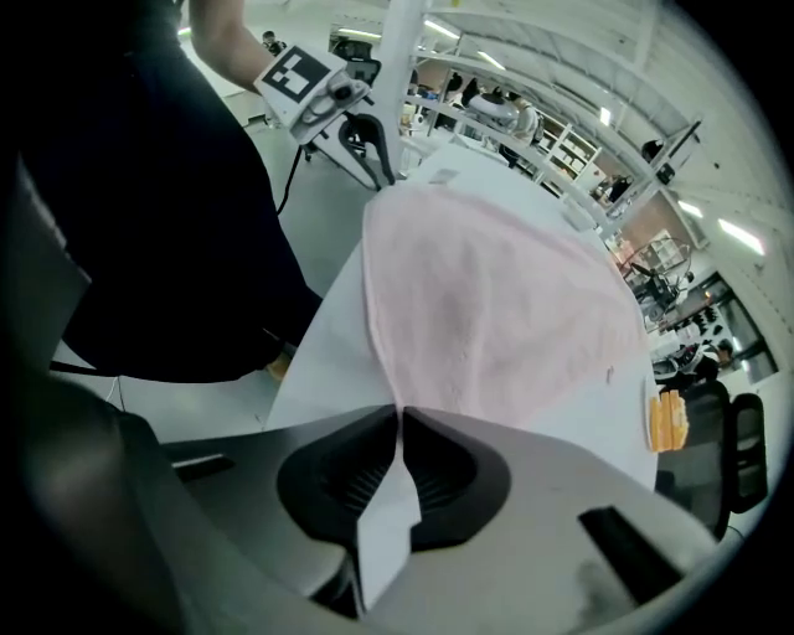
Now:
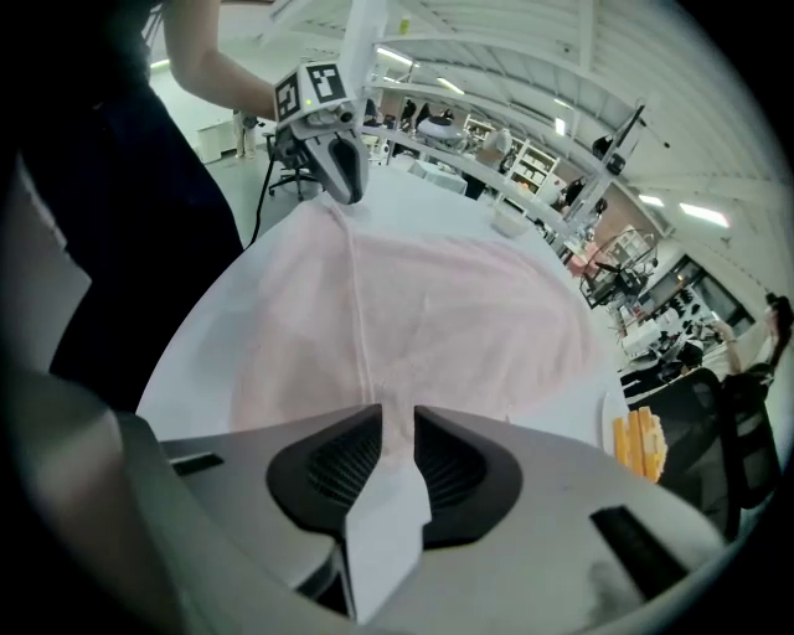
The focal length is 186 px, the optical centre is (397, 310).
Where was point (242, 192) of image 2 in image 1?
[272, 161]
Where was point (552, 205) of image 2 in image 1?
[592, 195]
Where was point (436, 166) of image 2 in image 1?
[478, 142]
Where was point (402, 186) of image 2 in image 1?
[486, 166]
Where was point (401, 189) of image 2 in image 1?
[486, 168]
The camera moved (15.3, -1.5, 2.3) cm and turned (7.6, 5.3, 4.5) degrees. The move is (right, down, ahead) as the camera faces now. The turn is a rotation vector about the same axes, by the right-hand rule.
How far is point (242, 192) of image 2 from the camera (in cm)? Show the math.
Same point in image 1: (272, 161)
Lens distortion: too large to triangulate
Depth by eye ≈ 161.2 cm
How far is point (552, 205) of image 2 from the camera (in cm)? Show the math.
Same point in image 1: (592, 195)
Lens distortion: too large to triangulate
Depth by eye ≈ 379.7 cm
